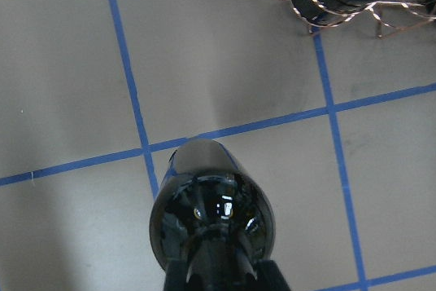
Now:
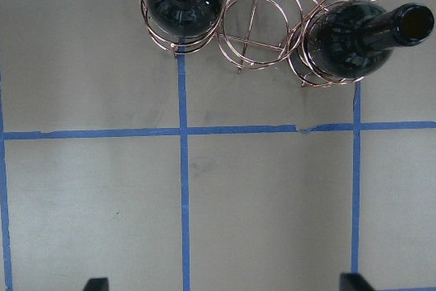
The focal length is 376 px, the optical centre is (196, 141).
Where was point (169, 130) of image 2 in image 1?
[316, 111]
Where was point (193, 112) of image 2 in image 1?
[338, 88]
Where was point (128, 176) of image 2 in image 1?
[282, 166]
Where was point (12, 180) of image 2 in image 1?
hidden
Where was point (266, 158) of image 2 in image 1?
[422, 121]
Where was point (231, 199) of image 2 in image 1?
[392, 170]
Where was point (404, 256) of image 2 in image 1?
out of view
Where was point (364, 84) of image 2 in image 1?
out of view
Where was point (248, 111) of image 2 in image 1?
[395, 75]
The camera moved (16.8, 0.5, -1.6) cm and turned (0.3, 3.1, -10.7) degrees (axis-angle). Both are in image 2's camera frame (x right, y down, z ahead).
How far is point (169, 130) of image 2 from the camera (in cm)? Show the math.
In image 1: (316, 111)
Lens distortion: small
With the camera's turn undone = (316, 111) rotated by (-0.3, -3.1, 10.7) degrees = (297, 134)
Parallax in x = 297 − 169 = 128 px
Pixels from centre = 297 − 196 = 101 px
Depth = (focal length × move right − pixels from centre × move ahead) ÷ parallax = (376 × 16.8 − 101 × (-1.6)) ÷ 128 = (6316.8 − (-161.6)) ÷ 128 = 6478.4 ÷ 128 = 50.6 cm
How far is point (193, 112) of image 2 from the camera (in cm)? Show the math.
In image 1: (338, 88)
Lens distortion: small
With the camera's turn undone = (338, 88) rotated by (-0.3, -3.1, 10.7) degrees = (322, 116)
Parallax in x = 322 − 193 = 129 px
Pixels from centre = 322 − 196 = 126 px
Depth = (focal length × move right − pixels from centre × move ahead) ÷ parallax = (376 × 16.8 − 126 × (-1.6)) ÷ 129 = (6316.8 − (-201.6)) ÷ 129 = 6518.4 ÷ 129 = 50.5 cm
